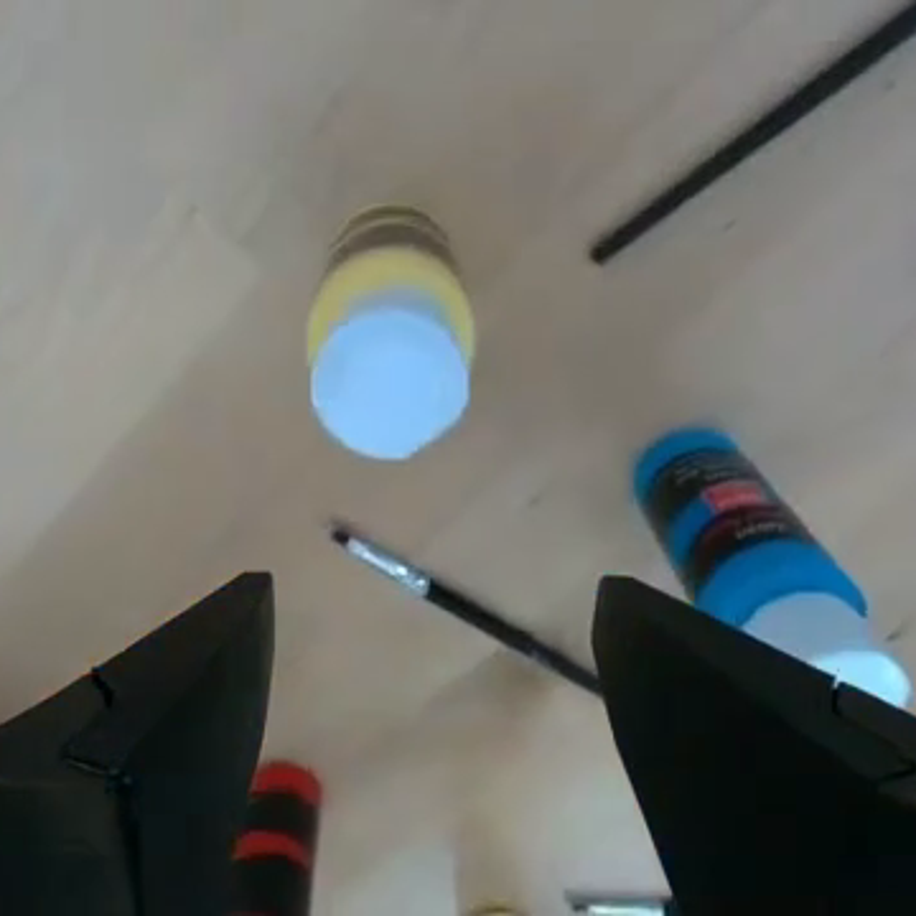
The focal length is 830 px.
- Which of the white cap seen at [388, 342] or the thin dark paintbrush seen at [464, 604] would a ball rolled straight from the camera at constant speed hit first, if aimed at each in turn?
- The white cap
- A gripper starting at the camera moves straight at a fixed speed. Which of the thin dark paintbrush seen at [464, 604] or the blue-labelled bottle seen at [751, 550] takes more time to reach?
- The thin dark paintbrush
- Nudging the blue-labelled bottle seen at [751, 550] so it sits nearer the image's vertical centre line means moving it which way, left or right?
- Left
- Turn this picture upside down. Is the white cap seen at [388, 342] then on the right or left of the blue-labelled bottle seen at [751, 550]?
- Right
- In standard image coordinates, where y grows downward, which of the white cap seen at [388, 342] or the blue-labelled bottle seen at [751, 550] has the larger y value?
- The blue-labelled bottle
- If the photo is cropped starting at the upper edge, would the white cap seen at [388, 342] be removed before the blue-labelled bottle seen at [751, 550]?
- Yes
